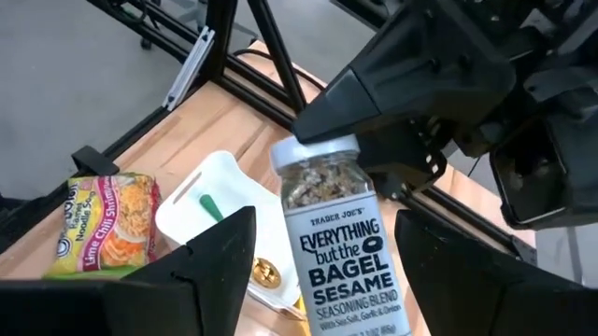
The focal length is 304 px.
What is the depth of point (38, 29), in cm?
148.0
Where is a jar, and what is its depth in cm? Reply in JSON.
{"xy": [341, 244], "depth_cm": 12.7}
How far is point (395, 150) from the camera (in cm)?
18.3
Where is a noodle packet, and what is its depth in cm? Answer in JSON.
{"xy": [103, 224], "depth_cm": 36.0}
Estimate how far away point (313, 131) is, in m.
0.128
